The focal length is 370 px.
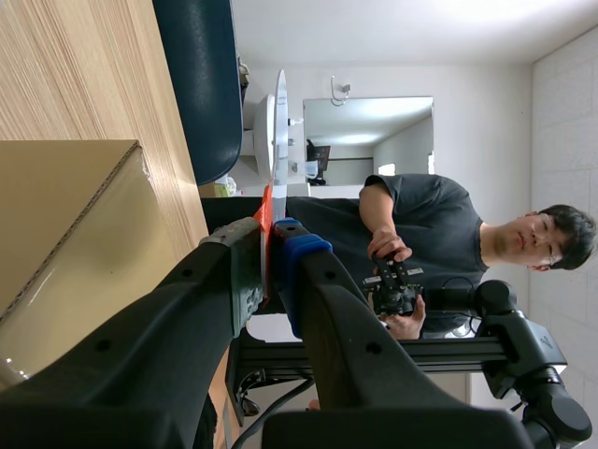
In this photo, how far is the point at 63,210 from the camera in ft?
0.377

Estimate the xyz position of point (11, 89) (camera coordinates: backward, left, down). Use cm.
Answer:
(-21.5, 17.5, -7.9)

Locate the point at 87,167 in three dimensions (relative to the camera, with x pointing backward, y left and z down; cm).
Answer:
(-13.4, 8.0, -2.0)

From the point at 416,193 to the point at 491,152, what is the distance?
1686 millimetres

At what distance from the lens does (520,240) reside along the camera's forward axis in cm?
111.7

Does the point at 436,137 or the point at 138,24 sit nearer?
the point at 138,24

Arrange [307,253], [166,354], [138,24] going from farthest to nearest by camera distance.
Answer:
[138,24] → [307,253] → [166,354]

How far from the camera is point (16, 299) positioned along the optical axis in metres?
0.089

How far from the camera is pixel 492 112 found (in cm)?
247.8

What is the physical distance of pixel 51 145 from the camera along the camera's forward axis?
14.6 cm

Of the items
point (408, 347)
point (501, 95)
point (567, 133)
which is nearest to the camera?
point (408, 347)

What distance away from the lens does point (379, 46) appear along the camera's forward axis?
7.130ft

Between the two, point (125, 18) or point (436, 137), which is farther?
point (436, 137)

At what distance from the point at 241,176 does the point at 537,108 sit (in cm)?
203.5

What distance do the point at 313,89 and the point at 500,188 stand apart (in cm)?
146.8

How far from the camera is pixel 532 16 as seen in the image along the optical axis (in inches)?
71.60

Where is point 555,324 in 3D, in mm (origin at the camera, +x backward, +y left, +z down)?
(-2330, -1619, 656)

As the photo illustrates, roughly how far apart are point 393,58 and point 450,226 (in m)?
1.608

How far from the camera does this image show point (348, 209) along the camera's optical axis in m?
1.209

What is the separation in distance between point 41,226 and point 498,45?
261.7 cm

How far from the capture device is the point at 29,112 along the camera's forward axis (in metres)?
0.228

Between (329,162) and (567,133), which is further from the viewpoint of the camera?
(329,162)

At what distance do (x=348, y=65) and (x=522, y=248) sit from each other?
1.808 metres
